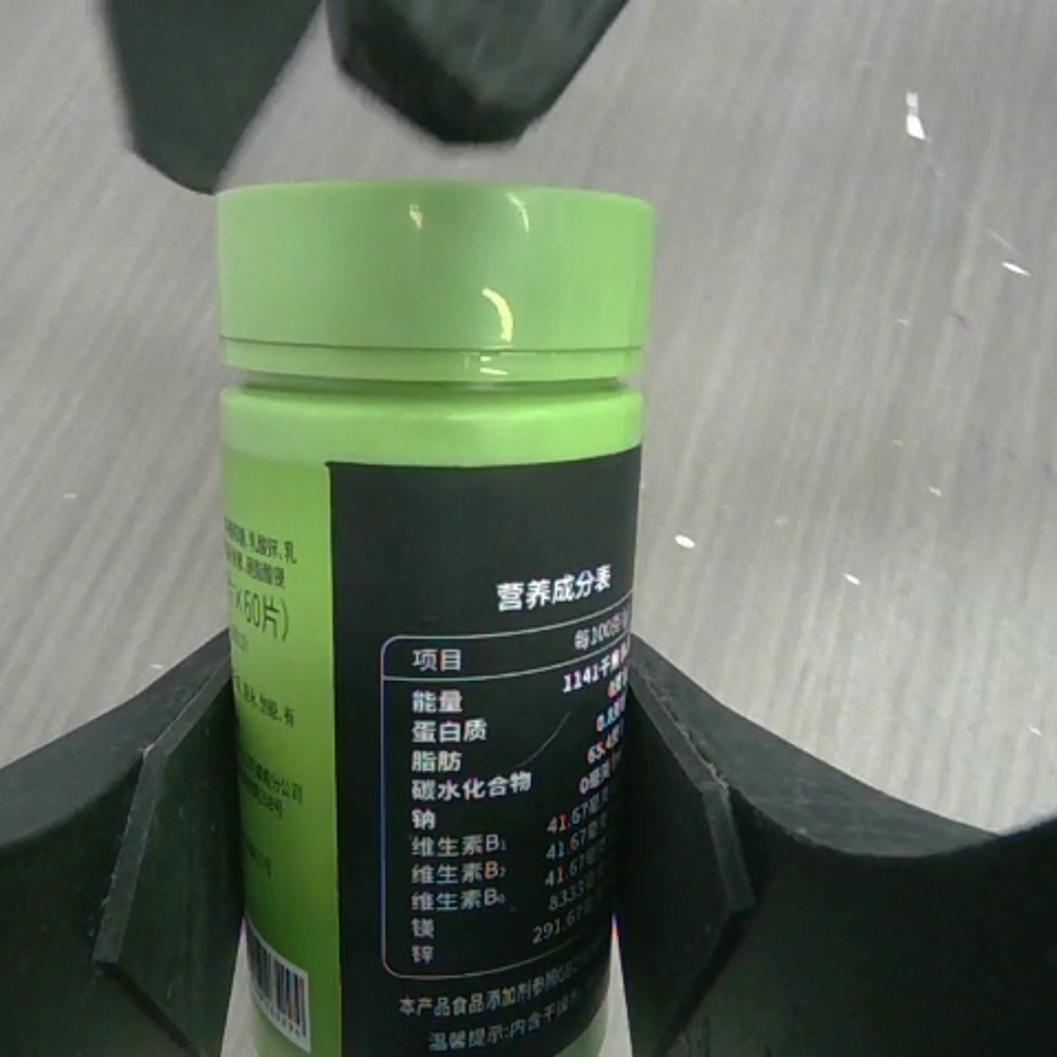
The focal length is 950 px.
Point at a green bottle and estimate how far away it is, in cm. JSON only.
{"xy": [428, 302], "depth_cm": 8.8}
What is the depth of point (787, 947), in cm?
6.5
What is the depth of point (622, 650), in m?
0.11
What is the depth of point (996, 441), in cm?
36.5
